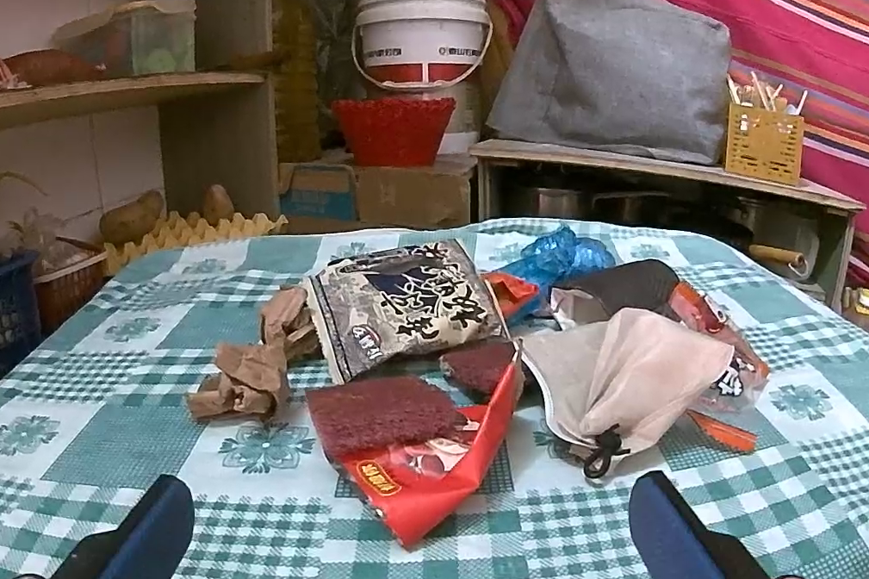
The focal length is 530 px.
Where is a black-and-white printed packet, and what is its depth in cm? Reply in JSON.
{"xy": [408, 308], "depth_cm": 33.1}
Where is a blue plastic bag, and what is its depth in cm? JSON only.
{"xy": [559, 252], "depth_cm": 38.7}
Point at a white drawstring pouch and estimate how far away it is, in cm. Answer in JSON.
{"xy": [623, 385], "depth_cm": 22.9}
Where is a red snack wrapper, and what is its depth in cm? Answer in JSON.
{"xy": [451, 463], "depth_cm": 21.2}
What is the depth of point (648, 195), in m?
1.025
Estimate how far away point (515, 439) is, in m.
0.260
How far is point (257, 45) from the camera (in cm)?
79.6
